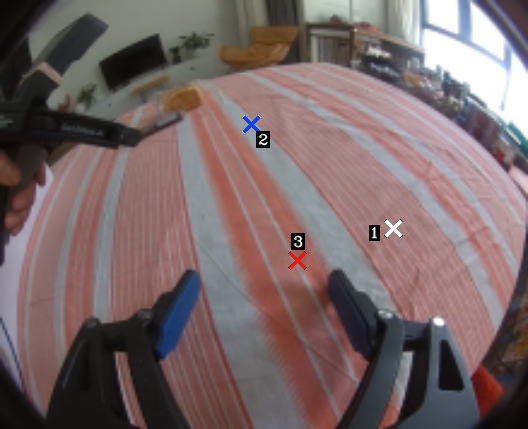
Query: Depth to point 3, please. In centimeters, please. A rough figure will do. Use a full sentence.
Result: From the viewpoint of this photo, point 3 is 13 cm away.
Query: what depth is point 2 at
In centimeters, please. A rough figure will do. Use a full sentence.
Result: From the lens, point 2 is about 25 cm away.
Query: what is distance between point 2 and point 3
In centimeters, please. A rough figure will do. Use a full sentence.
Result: The direct distance between point 2 and point 3 works out to 19 cm.
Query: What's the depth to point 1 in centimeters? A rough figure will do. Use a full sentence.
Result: The estimated depth of point 1 from the camera is 13 cm.
